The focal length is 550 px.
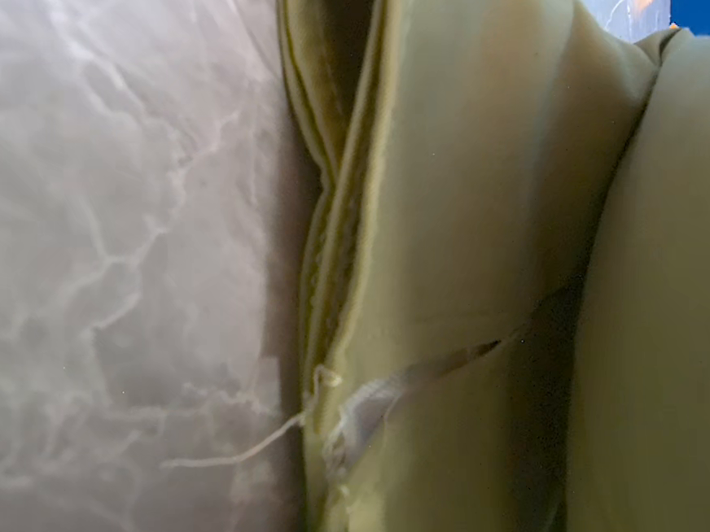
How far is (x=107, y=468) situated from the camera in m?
0.07

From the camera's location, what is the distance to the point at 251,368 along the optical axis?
85 mm

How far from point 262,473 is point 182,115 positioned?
0.05 m

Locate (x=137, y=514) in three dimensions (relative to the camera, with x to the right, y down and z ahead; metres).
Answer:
(-0.028, 0.030, 0.069)

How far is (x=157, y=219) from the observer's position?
0.07 metres

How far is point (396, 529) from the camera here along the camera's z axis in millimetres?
106

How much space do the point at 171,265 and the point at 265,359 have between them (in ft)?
0.08

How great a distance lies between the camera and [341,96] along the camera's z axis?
0.09 metres

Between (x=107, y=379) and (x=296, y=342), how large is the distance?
0.04 m

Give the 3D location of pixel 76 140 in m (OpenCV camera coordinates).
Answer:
(-0.031, -0.013, 0.060)

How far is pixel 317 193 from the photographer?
96 mm

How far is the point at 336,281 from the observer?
0.286ft

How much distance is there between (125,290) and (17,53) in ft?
0.09

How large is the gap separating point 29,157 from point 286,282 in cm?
4.3

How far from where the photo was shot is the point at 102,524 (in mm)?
65

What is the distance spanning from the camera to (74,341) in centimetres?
6.1

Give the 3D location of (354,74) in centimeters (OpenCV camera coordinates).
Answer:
(0.0, -2.9, 8.8)

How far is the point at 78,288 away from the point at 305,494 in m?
0.06
